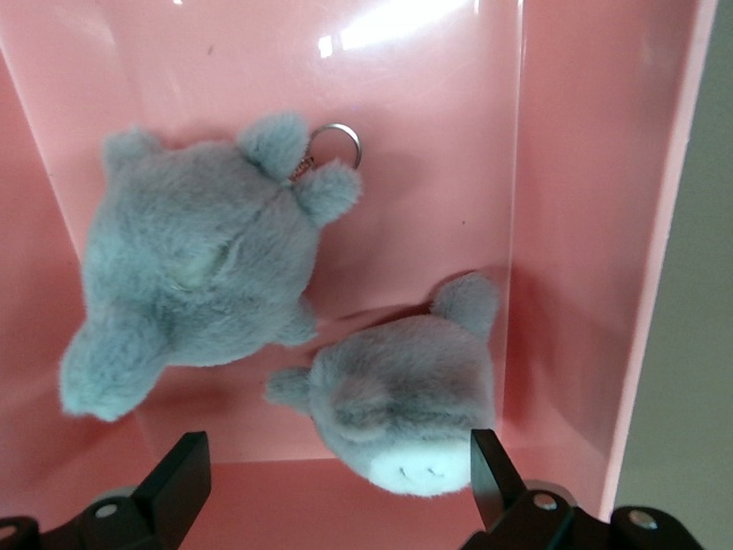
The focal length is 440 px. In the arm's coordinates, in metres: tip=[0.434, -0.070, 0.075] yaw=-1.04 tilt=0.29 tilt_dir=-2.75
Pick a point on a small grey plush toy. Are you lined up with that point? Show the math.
Small grey plush toy: at (395, 395)
Where the gripper would land: (341, 427)
Gap right in the image ≈ 0.021 m
Gap up in the image ≈ 0.008 m
Image right, in the arm's axes = (cos(yaw), sin(yaw)) = (cos(-1.04), sin(-1.04)) = (0.506, -0.862)
Image up, in the arm's axes = (-sin(yaw), cos(yaw)) = (0.862, 0.506)
Move = gap right × image right + gap up × image up = 0.021 × (0.506, -0.862) + 0.008 × (0.862, 0.506) = (0.018, -0.014) m
New position = tip + move = (0.434, -0.070) + (0.018, -0.014) = (0.452, -0.084) m
Length of the move = √(0.018² + (-0.014)²) = 0.023 m
Lined up (within 0.02 m)? 0.023 ≥ 0.02, so no
